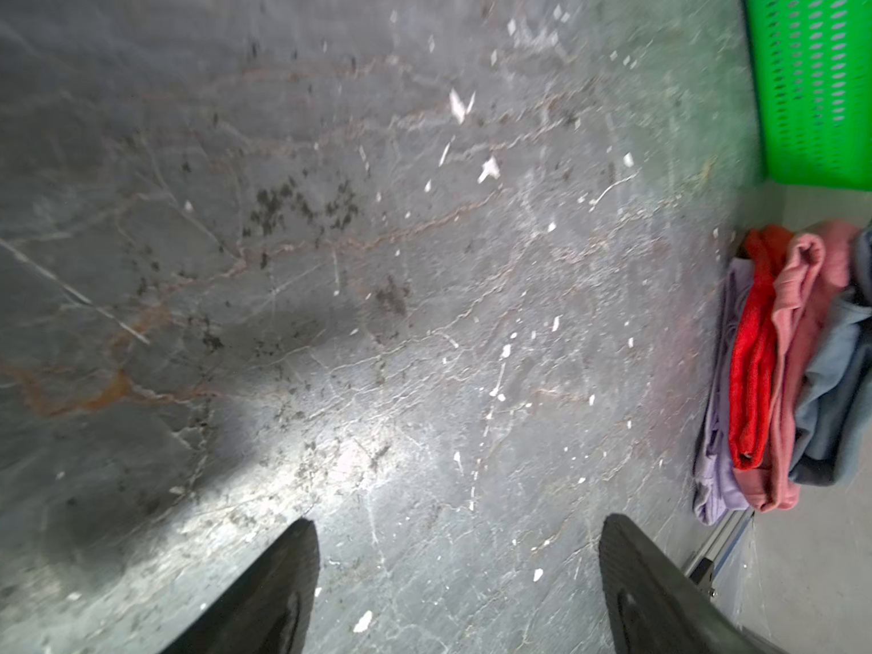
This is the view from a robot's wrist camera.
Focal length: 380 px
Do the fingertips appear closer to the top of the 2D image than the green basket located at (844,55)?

no

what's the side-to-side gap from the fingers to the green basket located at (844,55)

right by 28.2cm

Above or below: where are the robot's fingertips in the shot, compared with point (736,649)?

above

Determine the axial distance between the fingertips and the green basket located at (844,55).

26.5cm

